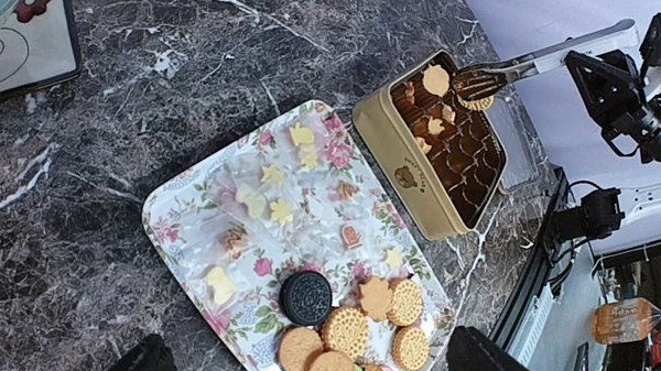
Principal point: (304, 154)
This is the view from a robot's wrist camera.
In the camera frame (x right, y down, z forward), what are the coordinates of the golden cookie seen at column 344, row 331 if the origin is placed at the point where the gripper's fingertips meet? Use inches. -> (1.2, 3.8, 7.9)
